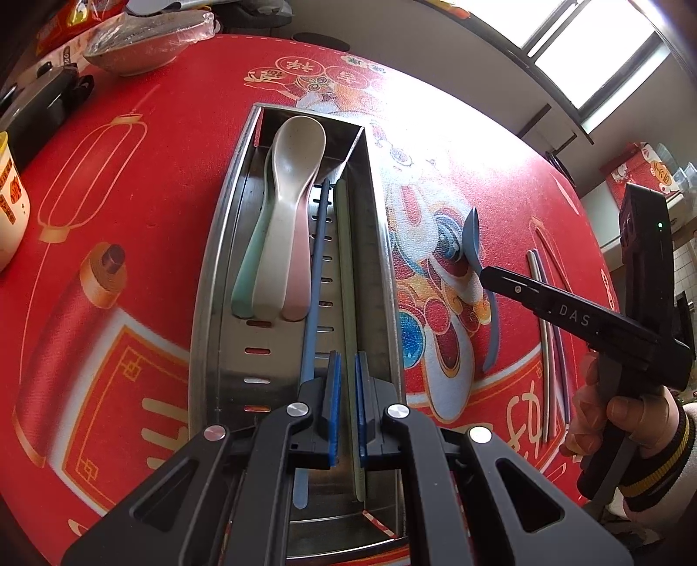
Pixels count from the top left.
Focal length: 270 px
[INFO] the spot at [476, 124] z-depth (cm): 40
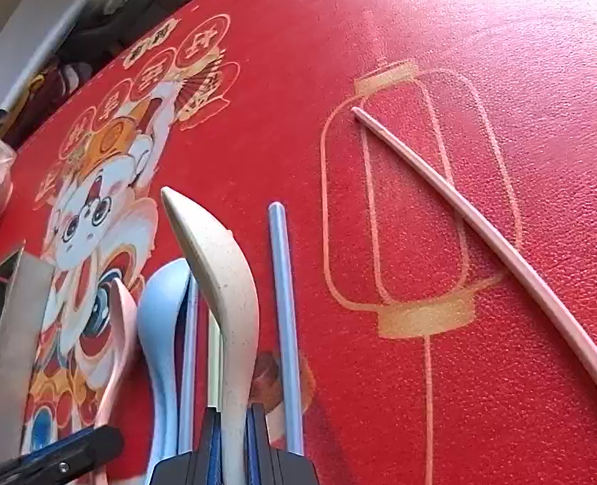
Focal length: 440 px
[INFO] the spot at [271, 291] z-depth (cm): 21
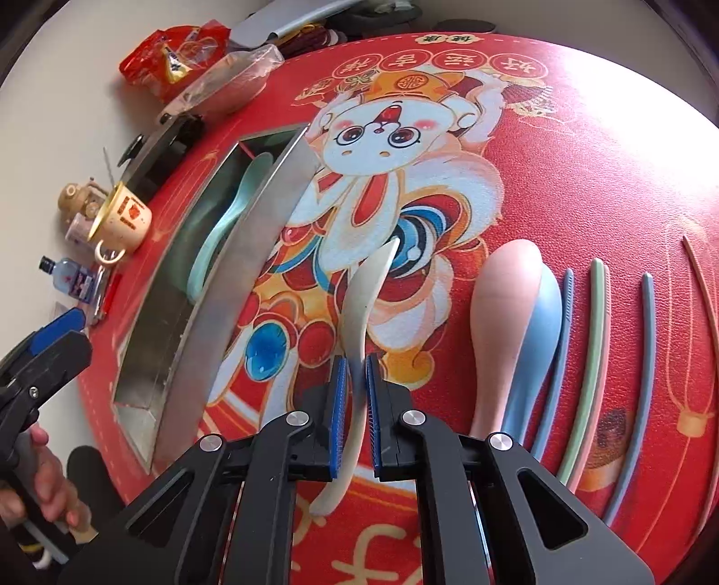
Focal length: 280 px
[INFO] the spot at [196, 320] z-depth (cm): 15
